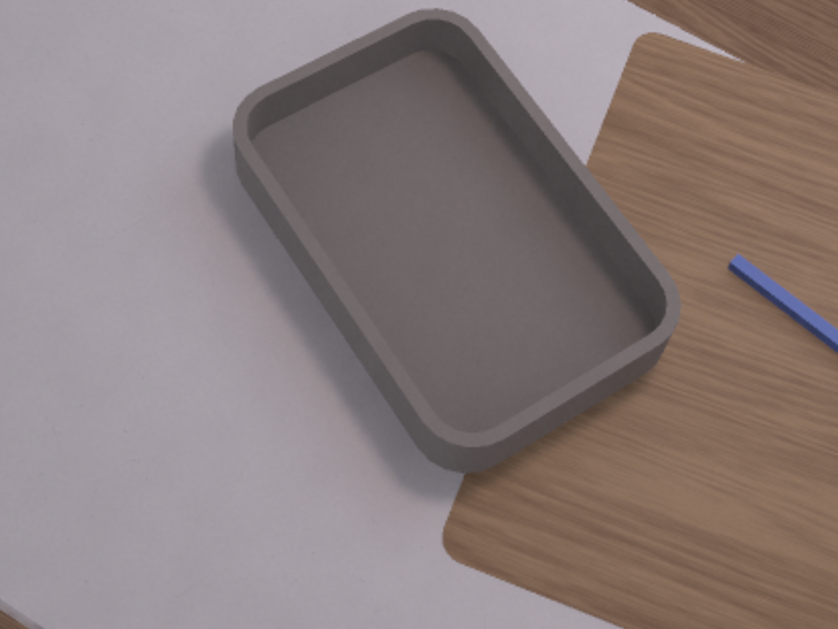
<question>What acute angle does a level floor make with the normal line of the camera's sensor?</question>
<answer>65 deg.</answer>
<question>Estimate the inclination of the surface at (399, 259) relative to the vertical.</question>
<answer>90 deg.</answer>
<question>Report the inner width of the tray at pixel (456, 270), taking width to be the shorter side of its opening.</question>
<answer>17 centimeters.</answer>
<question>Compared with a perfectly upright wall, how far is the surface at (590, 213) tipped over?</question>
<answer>2 deg.</answer>
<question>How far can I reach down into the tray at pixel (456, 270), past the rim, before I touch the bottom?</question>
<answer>4 centimeters.</answer>
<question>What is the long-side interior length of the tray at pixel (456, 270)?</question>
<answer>27 centimeters.</answer>
